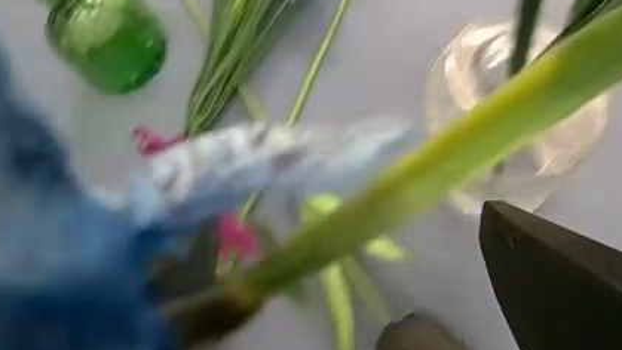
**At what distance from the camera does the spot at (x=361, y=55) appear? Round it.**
0.30 metres.

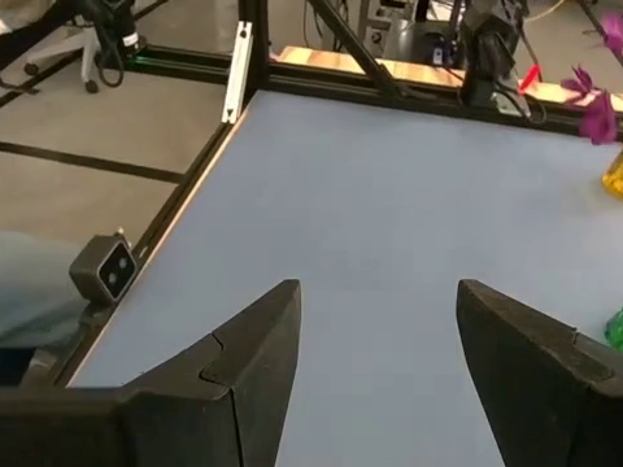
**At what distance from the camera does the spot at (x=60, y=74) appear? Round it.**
2.51 metres.

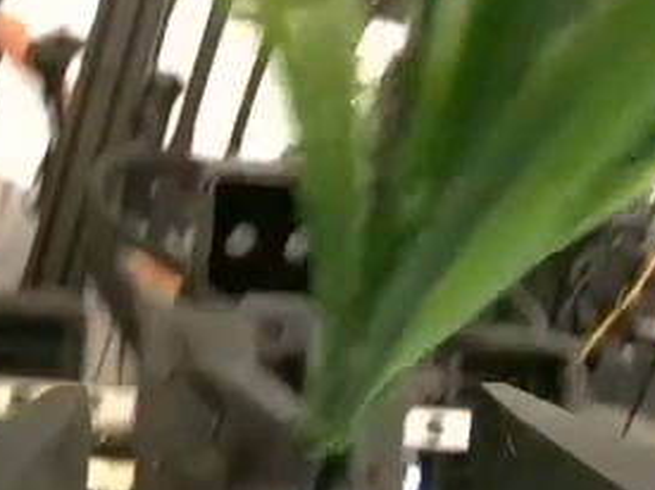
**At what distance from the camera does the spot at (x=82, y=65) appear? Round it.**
0.48 metres.

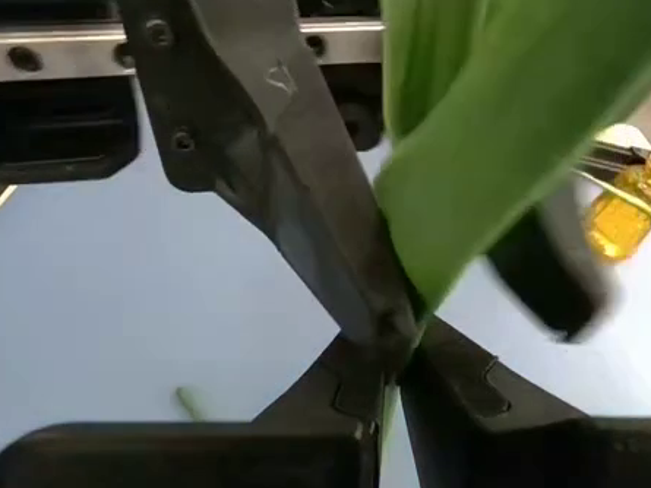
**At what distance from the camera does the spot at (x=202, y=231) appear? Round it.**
0.41 metres.

